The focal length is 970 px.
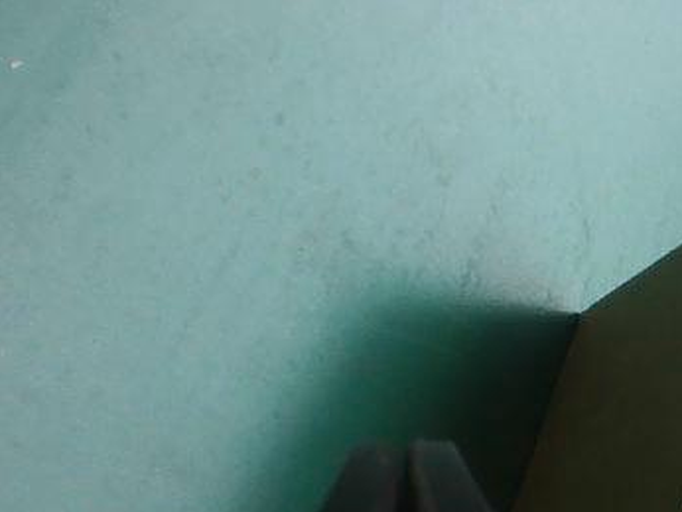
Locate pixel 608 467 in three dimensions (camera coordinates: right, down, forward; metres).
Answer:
(0.082, 0.065, 0.296)

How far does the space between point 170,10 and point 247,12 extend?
0.031 metres

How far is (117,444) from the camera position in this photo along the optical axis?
0.873 feet

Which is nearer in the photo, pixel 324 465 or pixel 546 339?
pixel 324 465

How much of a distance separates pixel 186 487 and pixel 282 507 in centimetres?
3.5

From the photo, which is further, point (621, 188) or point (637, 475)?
point (621, 188)

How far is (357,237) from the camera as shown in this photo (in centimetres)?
34.5

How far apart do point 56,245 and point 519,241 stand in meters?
0.199

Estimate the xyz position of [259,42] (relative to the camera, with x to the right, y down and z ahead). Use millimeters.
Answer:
(-27, -72, 329)

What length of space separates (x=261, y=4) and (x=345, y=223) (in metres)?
0.080

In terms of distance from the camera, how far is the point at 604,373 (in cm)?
33.8

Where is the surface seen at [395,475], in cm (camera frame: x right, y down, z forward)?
(0.6, 2.4, 10.6)

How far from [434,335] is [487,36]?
132mm

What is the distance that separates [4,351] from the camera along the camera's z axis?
0.820 feet

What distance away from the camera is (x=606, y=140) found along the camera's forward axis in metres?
0.439

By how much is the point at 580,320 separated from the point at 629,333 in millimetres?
54

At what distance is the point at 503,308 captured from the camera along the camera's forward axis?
15.16 inches

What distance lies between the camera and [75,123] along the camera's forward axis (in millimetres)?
276

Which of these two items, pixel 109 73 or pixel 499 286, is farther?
pixel 499 286

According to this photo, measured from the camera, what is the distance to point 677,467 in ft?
0.844

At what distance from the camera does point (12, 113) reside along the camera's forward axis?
26.4 cm
